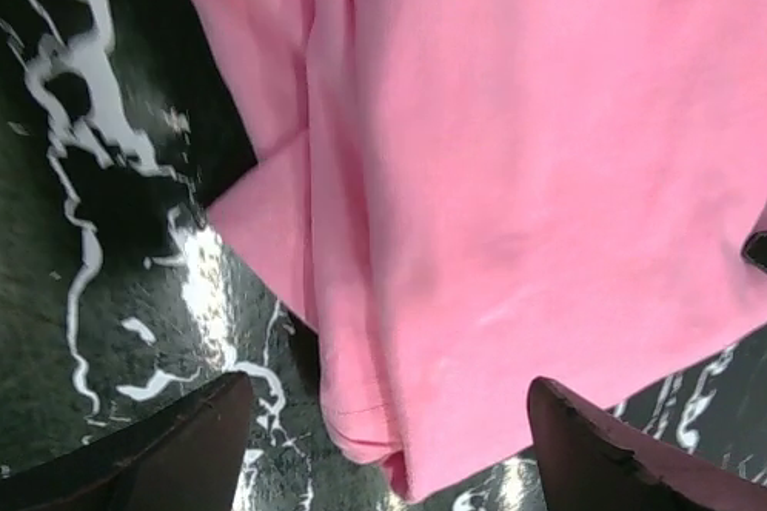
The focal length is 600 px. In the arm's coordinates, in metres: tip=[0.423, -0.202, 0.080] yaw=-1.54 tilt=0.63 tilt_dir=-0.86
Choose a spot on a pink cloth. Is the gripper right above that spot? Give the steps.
Pink cloth: at (525, 140)
Spot straight below the gripper: (324, 321)
Offset right in the picture ~ 0.063 m
Offset up in the picture ~ 0.048 m
Picture right, in the arm's axes = (cos(yaw), sin(yaw)) = (cos(-1.54), sin(-1.54)) = (0.031, -1.000)
Picture up, in the arm's axes = (-sin(yaw), cos(yaw)) = (1.000, 0.031)
Move = offset right * picture right + offset up * picture up = 0.063 * (0.031, -1.000) + 0.048 * (1.000, 0.031) = (0.050, -0.062) m
Target = tip + move = (0.423, -0.202) + (0.050, -0.062) = (0.473, -0.264) m
Distance to move = sqrt(0.050**2 + (-0.062)**2) = 0.080 m
Lined up (within 0.02 m)? 0.080 >= 0.02, so no
